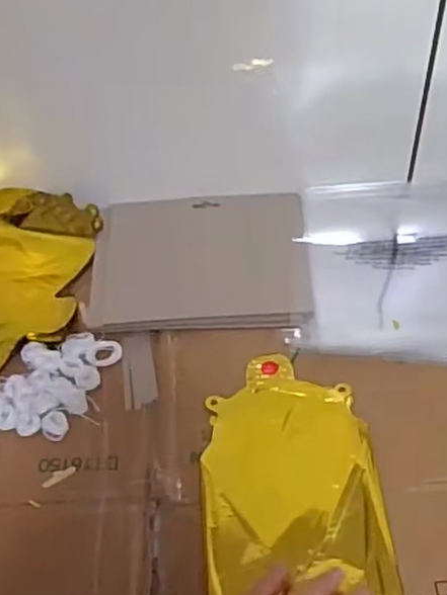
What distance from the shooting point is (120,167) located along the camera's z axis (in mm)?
727

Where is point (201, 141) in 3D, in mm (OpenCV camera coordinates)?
(-20, -152, 722)

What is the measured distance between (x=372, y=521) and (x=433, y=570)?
0.188 ft

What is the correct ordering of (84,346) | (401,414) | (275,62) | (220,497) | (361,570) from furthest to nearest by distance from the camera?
1. (275,62)
2. (84,346)
3. (401,414)
4. (220,497)
5. (361,570)

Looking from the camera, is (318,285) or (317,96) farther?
(317,96)

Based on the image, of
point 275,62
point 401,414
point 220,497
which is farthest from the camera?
point 275,62

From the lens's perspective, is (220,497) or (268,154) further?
(268,154)

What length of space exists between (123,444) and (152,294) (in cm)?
15.2

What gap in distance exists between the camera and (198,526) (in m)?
0.473

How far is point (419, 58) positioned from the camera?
2.202 feet

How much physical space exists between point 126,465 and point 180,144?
0.351 m

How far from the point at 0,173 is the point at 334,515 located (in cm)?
47.4

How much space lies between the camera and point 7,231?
2.331 ft

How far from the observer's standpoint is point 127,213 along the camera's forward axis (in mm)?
704

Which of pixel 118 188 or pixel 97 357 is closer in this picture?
pixel 97 357

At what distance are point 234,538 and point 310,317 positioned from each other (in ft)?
0.727

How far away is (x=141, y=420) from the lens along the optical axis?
1.806ft

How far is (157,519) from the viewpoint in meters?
0.484

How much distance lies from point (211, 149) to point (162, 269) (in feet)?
0.512

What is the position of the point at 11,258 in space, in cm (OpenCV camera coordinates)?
(-20.6, -3.2, 68.5)

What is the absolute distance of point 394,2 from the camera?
65.8cm

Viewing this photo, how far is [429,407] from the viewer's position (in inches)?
21.30

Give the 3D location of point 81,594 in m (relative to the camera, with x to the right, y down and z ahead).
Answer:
(-0.104, 0.215, 0.450)
